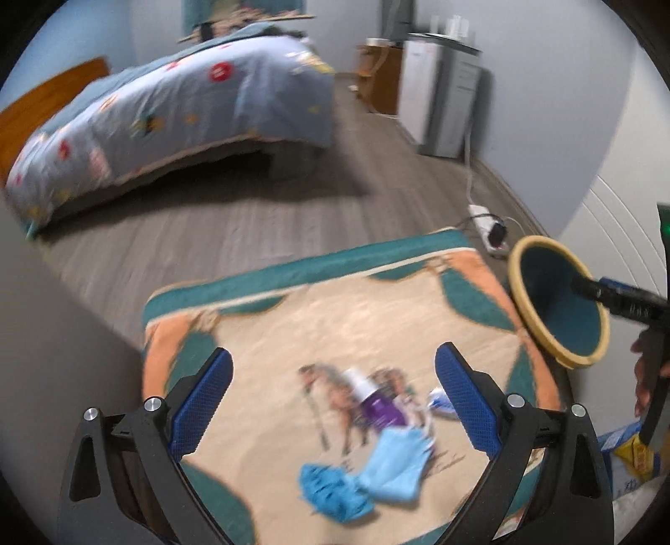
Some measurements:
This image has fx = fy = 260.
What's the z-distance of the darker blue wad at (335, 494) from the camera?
0.170 m or so.
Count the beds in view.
There is one bed.
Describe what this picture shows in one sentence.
A gripper with two blue-padded jaws is held above a patterned rug with a few small items on it, in a bedroom with a grey wood-look floor.
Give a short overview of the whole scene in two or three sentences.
The view is of a bedroom with a bed under a light blue patterned cover at the back left and a small fridge-like appliance against the right wall. In front is a tan, green and orange rug with a purple and white bottle and crumpled blue items on it. A bin with a yellowish rim stands by the right wall, and part of another device and a hand show at the right edge.
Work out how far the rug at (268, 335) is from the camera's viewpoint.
0.294 m, roughly.
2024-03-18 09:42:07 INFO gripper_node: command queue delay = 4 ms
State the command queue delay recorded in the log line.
4 ms
